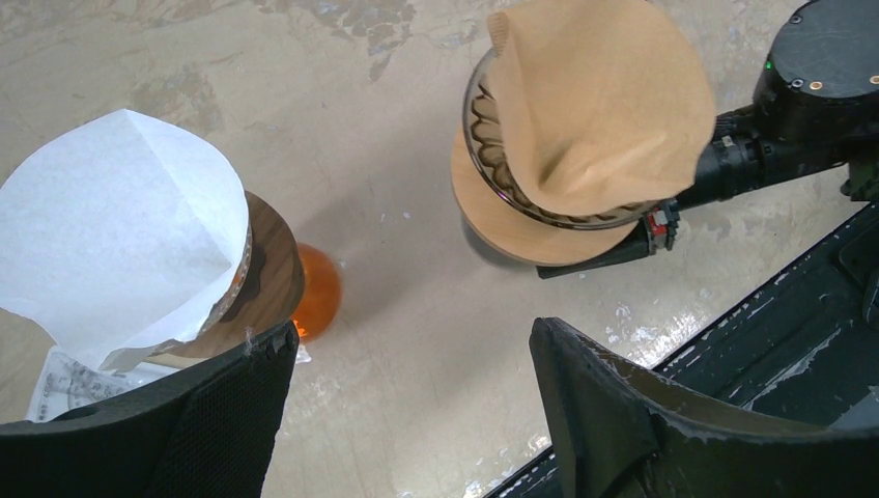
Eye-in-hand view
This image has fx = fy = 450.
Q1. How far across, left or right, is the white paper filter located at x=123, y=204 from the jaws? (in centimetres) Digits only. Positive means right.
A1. -14.1

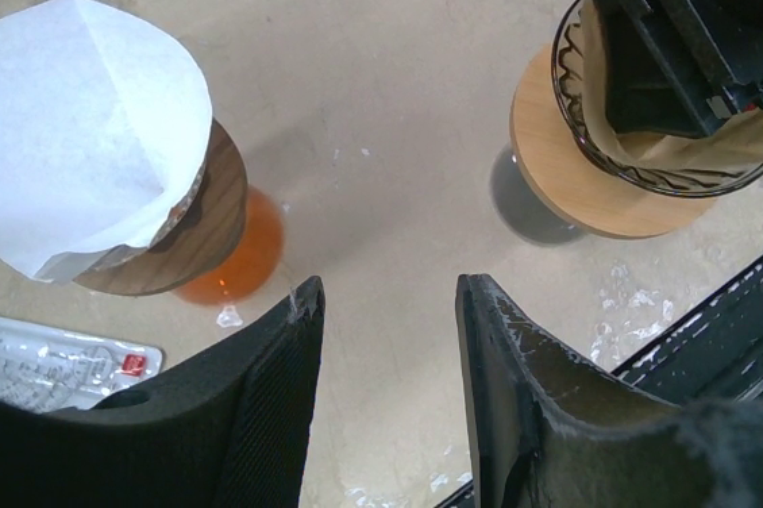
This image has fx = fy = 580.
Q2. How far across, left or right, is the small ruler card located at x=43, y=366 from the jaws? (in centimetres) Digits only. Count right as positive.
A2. -24.8

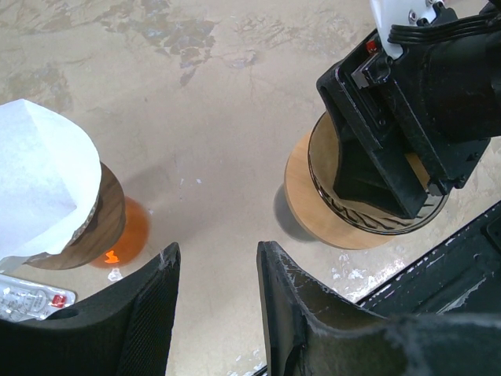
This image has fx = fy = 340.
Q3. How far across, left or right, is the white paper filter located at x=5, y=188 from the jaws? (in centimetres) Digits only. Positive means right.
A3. -15.9

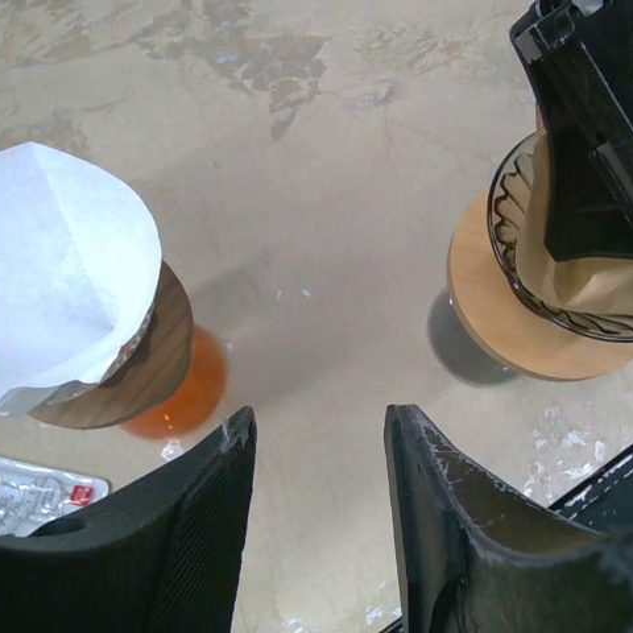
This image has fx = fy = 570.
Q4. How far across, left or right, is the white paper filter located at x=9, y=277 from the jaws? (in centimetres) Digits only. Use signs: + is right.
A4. -14.5

